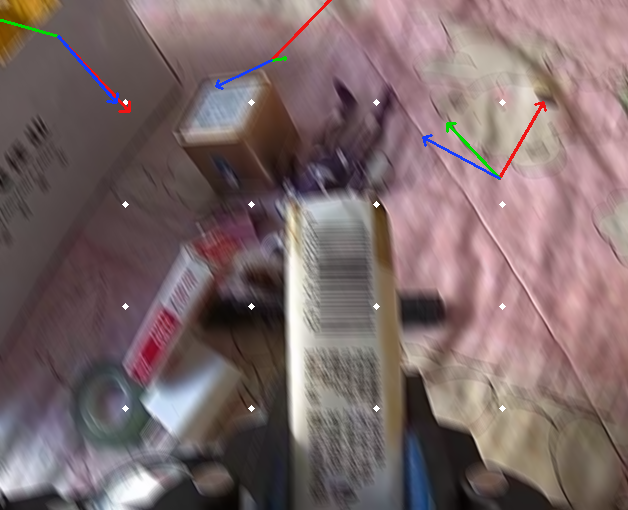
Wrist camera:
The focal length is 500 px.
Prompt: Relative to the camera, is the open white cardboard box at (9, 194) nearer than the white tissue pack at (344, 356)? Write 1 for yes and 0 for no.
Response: 0

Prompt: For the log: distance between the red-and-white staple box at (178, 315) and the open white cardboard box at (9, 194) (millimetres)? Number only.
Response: 161

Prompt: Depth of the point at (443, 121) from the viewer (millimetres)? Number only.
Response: 264

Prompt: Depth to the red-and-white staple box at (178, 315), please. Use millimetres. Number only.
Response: 198

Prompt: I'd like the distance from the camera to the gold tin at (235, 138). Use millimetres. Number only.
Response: 243

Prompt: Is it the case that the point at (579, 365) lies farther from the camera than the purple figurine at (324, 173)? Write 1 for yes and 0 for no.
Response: 0

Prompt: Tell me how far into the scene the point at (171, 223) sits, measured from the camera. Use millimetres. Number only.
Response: 290

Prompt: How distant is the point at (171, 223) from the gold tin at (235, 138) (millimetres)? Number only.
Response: 77

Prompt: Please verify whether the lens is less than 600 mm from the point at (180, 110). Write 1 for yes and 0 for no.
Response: 1

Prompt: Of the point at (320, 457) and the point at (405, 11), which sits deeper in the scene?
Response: point at (405, 11)

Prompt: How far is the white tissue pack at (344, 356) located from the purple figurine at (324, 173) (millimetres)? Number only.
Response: 166

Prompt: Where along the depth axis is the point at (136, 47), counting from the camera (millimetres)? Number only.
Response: 309

